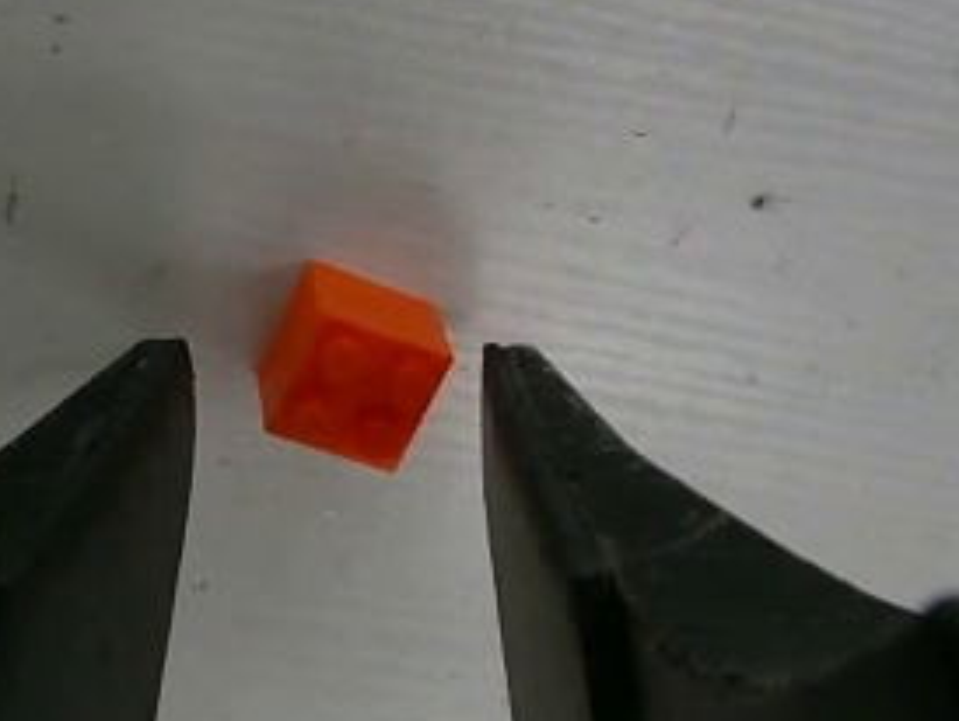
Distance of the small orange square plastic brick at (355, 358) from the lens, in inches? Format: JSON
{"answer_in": 5.6}
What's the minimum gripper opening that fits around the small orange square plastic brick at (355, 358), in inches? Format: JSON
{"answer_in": 0.8}
